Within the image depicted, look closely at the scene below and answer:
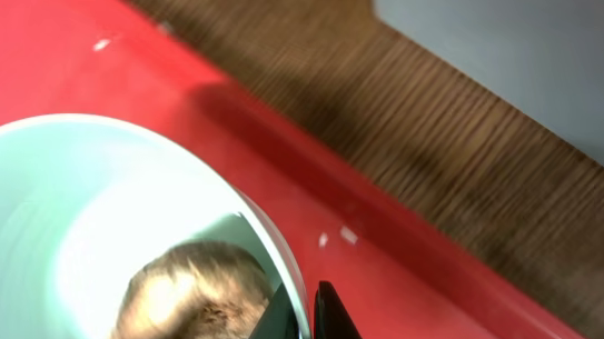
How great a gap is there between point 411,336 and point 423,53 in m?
0.094

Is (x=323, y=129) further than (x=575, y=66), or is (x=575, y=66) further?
(x=323, y=129)

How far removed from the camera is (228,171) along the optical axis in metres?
0.131

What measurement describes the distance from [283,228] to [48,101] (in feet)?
0.369

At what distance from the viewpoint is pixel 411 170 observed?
121mm

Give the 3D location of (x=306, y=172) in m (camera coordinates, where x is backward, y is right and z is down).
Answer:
(-0.119, 0.002, 0.001)

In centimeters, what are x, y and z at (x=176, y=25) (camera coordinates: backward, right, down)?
(-14.5, -5.0, -5.8)

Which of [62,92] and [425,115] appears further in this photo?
[62,92]

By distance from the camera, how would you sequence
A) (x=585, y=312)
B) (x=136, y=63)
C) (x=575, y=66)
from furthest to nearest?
(x=136, y=63), (x=585, y=312), (x=575, y=66)

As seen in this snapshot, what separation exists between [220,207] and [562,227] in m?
0.106

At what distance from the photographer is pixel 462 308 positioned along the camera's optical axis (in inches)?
4.35

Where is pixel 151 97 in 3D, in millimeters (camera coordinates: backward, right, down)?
(-141, -58, -28)

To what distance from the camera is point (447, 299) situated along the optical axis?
112 mm

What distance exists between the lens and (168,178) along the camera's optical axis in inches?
4.23

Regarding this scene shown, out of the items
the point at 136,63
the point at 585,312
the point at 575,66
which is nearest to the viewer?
the point at 575,66

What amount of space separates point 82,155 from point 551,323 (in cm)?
13.7

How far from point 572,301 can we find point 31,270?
169 mm

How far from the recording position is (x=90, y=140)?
0.097 metres

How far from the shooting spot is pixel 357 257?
0.392 feet

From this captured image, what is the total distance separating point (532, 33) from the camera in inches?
3.41

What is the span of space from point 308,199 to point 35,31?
13.8 cm

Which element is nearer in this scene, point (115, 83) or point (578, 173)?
point (578, 173)

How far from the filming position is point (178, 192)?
10.8 centimetres
